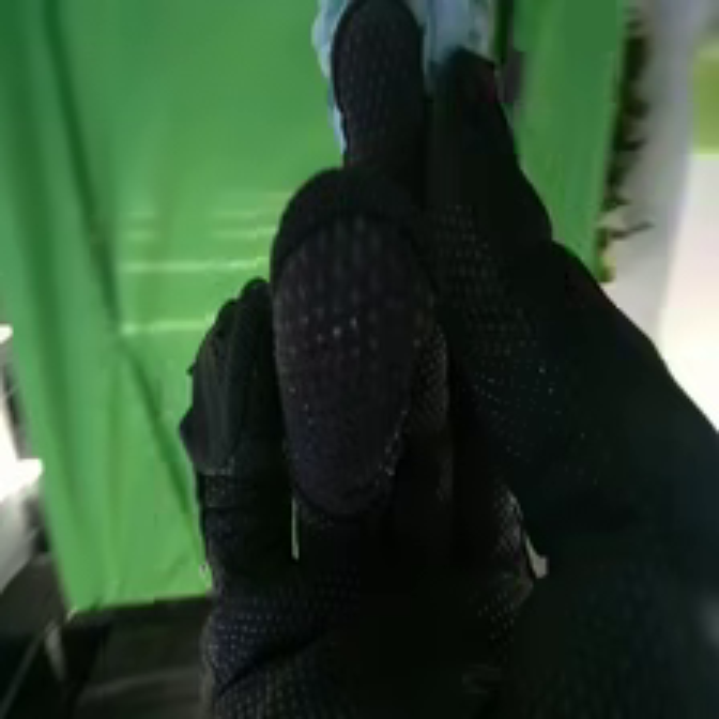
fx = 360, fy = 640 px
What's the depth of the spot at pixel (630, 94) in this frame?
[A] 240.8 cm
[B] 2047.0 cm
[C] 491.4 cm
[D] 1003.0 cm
[A]
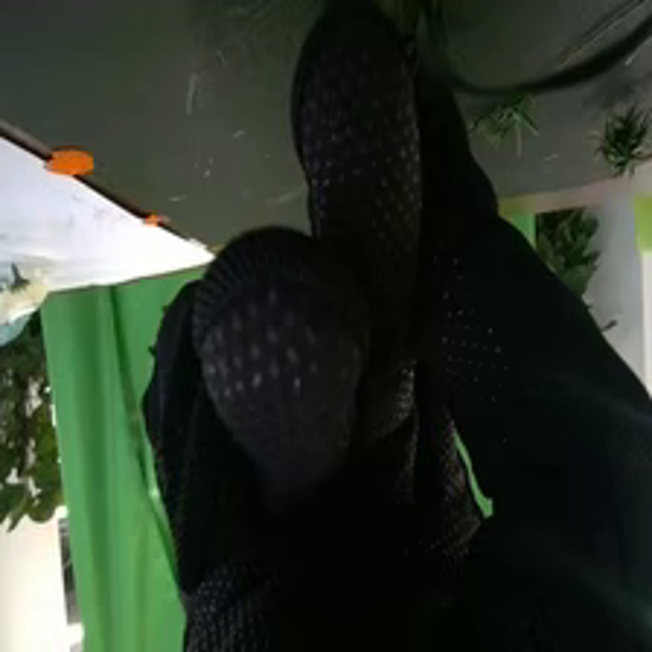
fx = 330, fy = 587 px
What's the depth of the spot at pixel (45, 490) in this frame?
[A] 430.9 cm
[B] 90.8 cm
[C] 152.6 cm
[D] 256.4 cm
[D]
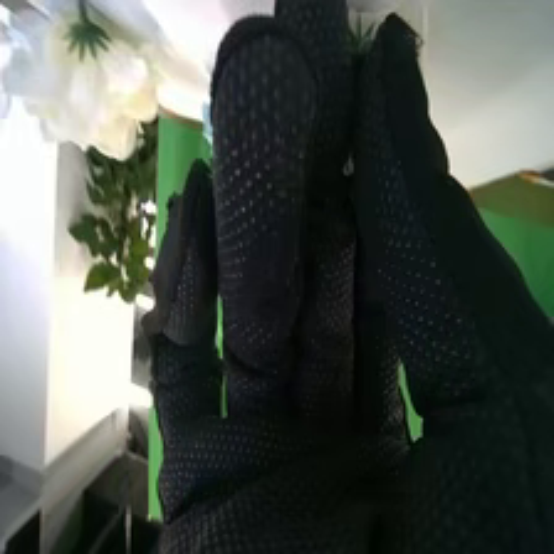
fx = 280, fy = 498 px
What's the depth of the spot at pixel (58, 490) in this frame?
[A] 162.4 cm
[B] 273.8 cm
[B]
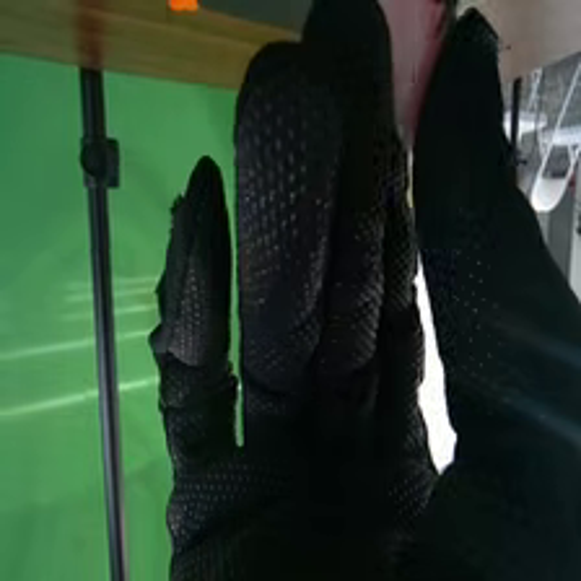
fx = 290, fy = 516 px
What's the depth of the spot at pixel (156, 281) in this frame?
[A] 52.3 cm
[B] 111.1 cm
[B]
